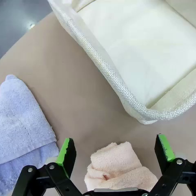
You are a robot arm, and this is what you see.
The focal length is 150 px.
Estimate the real-world distance between the folded light blue towel at (13,118) and the point at (88,89). -> Estimated: 137 mm.
The point at (63,58) or the folded light blue towel at (13,118): which one is nearer the camera? -> I'd say the folded light blue towel at (13,118).
depth check: the point at (188,170) vs the point at (139,88), which is farther -> That's the point at (139,88).
